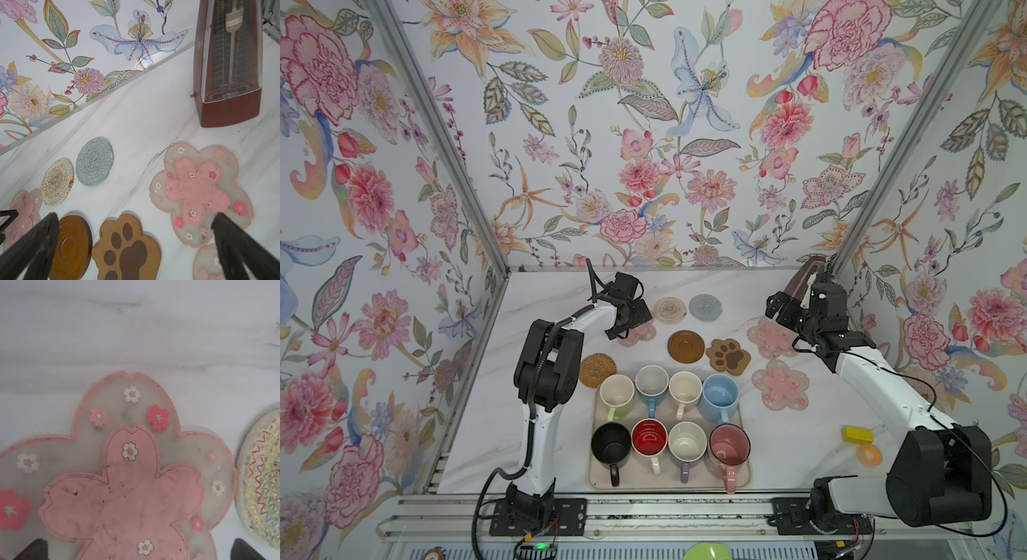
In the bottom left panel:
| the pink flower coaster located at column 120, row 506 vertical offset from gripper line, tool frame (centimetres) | up 0.5 |
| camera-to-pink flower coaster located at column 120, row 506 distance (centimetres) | 11.3 |
